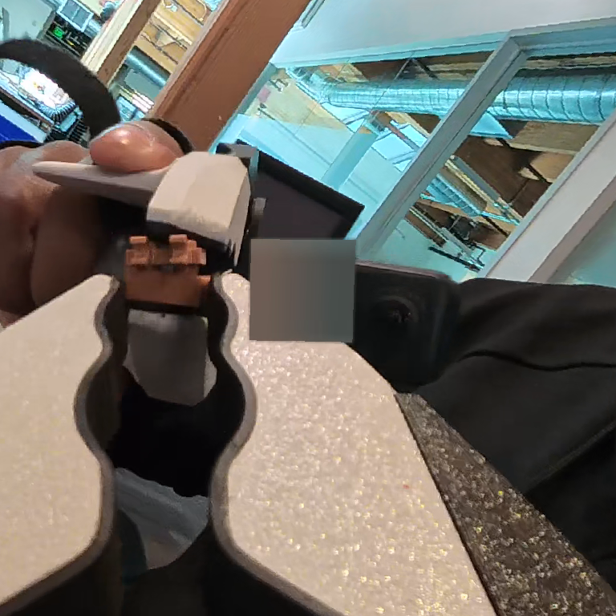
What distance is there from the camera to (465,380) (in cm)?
37.6

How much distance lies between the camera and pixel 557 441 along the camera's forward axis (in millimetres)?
301

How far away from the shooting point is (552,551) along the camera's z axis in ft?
0.25

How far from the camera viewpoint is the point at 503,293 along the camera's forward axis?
0.45m

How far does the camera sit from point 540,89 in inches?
161.87

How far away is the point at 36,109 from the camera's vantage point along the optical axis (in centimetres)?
452.0

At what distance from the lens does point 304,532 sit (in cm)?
7.3

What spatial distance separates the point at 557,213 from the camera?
2444 millimetres

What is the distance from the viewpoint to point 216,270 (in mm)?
158
